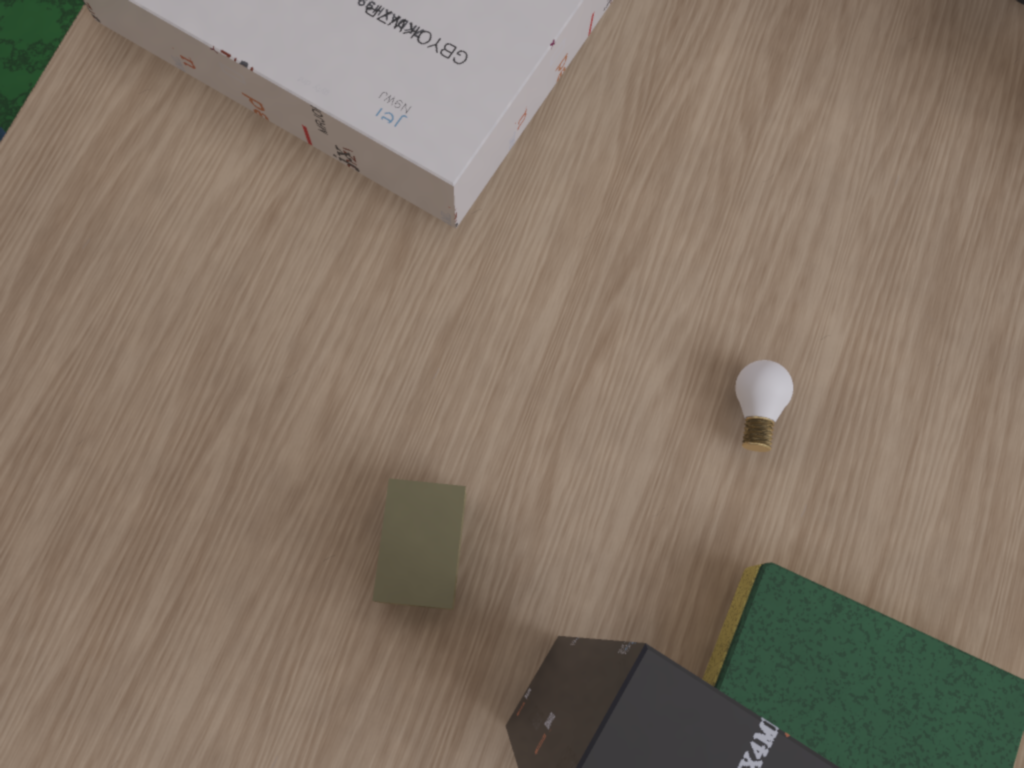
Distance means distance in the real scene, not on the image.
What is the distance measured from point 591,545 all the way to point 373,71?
8.43 inches

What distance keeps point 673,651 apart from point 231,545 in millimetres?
180

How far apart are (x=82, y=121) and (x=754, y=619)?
0.357 meters

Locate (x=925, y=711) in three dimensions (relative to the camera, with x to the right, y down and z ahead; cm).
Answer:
(14.9, 11.8, 32.0)

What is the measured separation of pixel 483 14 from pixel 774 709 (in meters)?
0.299

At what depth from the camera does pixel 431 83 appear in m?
0.366

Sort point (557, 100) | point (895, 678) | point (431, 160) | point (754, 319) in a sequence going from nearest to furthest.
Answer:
1. point (895, 678)
2. point (431, 160)
3. point (754, 319)
4. point (557, 100)

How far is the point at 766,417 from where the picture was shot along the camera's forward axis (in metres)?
0.358

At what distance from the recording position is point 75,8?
1280 millimetres

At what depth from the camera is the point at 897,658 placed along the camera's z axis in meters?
0.325

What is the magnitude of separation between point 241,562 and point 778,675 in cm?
20.9

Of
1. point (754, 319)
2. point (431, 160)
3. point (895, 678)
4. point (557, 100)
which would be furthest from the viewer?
point (557, 100)

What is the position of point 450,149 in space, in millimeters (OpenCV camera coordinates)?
(-25, -95, 358)

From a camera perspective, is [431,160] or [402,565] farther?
[431,160]

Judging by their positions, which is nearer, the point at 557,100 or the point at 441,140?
the point at 441,140

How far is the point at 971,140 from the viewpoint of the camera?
0.415 m

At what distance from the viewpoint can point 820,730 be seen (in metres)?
0.317

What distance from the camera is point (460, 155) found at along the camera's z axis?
0.358 metres

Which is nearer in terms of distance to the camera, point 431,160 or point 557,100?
point 431,160

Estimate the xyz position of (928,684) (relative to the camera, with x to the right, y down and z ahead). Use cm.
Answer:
(15.2, 10.9, 32.3)

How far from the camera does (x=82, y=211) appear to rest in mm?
388

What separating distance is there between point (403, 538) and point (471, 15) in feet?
0.720

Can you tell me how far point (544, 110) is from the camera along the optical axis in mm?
411
